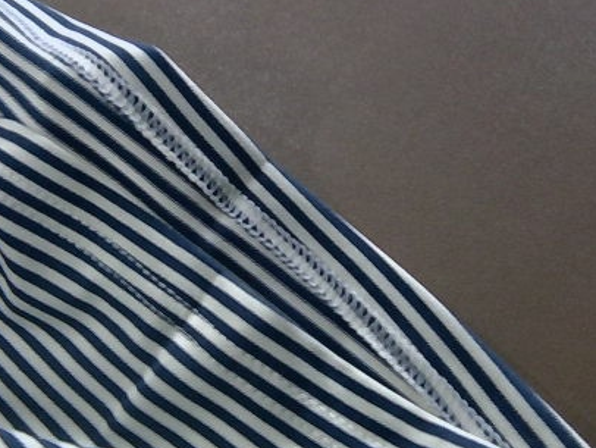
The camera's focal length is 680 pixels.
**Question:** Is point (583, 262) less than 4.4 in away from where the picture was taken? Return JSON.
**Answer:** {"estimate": false}

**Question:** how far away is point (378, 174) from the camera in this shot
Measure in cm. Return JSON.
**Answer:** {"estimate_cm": 19.1}

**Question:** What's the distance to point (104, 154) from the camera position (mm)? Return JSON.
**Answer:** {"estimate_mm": 188}

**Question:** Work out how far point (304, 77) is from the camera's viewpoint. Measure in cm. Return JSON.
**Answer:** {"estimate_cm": 20.6}

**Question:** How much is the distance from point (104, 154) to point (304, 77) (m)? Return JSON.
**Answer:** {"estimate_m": 0.063}

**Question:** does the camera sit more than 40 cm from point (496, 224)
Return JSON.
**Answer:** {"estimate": false}

